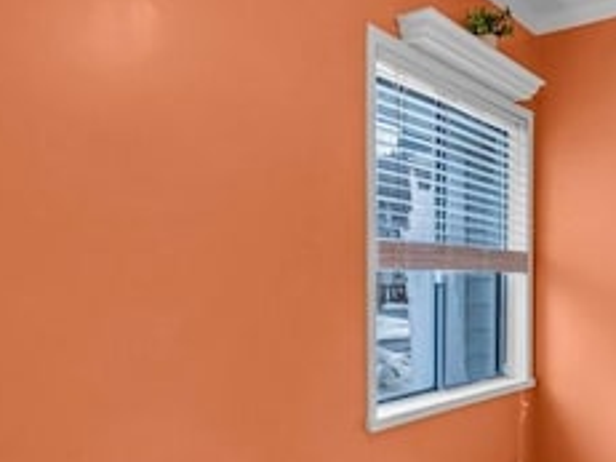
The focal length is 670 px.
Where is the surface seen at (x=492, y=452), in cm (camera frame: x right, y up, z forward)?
(79, -101, 313)

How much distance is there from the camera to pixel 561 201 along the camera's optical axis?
353cm

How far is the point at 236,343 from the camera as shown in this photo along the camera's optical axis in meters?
1.72

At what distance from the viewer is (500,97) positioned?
126 inches

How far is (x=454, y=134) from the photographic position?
9.92 feet

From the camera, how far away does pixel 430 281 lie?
117 inches

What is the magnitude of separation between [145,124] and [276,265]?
1.88 feet

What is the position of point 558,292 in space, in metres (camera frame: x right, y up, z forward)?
(1.17, -0.32, 3.52)

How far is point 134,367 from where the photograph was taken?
56.5 inches

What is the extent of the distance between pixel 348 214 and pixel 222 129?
61cm

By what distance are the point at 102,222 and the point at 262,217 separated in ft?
1.80

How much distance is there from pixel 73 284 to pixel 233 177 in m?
0.58

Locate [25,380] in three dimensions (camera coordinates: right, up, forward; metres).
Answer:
(-0.55, -0.29, 1.20)

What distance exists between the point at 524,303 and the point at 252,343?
2.07 m

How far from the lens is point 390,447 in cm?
236

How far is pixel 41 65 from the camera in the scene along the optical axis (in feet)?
4.21

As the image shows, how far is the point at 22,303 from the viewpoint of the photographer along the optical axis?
121 centimetres

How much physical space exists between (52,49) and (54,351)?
60 cm

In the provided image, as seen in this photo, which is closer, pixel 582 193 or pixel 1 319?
pixel 1 319
